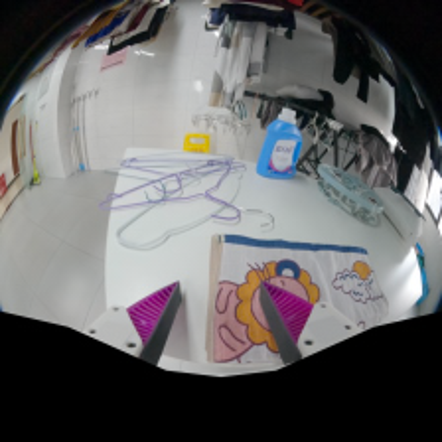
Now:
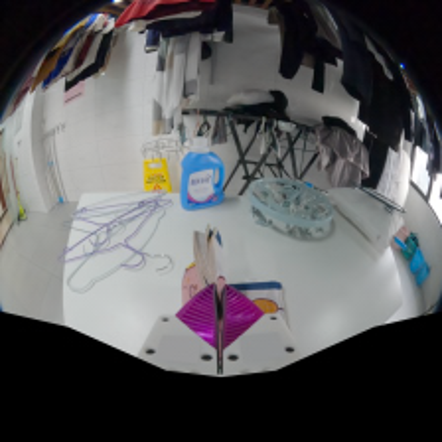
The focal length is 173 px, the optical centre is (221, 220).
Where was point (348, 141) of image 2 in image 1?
[383, 150]
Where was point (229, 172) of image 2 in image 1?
hidden
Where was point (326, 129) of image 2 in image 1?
[367, 135]
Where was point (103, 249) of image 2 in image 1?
[176, 198]
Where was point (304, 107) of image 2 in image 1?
[345, 112]
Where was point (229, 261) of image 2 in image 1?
[321, 228]
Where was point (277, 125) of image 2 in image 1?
[327, 122]
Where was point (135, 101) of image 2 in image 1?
[182, 75]
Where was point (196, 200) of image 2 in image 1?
[275, 168]
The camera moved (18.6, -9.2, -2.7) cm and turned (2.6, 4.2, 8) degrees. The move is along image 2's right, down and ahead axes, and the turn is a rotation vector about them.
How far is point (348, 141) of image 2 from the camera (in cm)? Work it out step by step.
Same point in image 1: (383, 150)
Lens distortion: too large to triangulate
Depth by eye ~ 89.0 cm
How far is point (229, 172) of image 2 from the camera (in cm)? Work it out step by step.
Same point in image 1: hidden, so can't triangulate
Depth by eye ~ 167.4 cm
